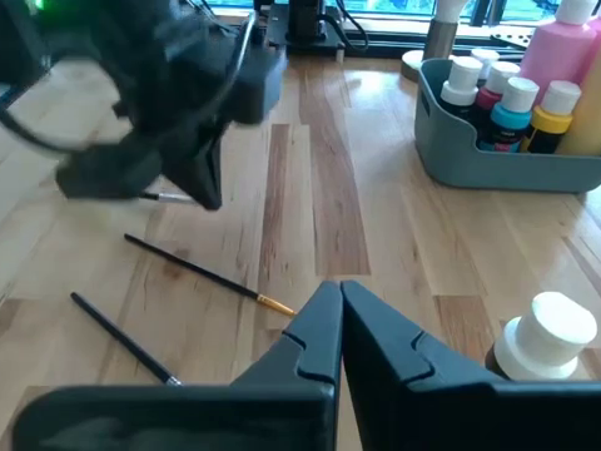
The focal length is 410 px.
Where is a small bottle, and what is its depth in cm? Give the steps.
Location: (551, 120)
Endpoints: (539, 152), (564, 82)
Size in the image = sqrt((564 - 539)**2 + (152 - 82)**2) = 74 px
Actual size ~ 6.4 cm
Depth = focal length * actual size / size in the image = 410 * 6.4 / 74 = 35.5 cm
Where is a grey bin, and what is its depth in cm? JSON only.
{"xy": [465, 167], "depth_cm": 37.9}
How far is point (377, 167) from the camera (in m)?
0.429
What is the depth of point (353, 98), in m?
0.542
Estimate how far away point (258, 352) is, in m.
0.265
